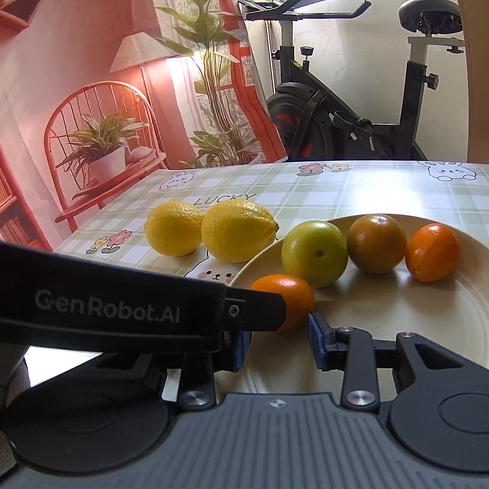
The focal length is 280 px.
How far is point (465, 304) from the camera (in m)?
0.15
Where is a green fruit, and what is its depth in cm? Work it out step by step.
Location: (313, 252)
Edge pixels: (286, 235), (345, 268)
Apparent span = sqrt((345 - 286)**2 + (268 - 235)**2) = 68 px
Physical span ~ 4.4 cm
Depth = focal length * physical span / apparent span = 280 * 4.4 / 68 = 18.1 cm
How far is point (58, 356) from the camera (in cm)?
18.7
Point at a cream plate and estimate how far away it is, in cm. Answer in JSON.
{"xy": [467, 319], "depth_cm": 14.0}
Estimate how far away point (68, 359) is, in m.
0.18
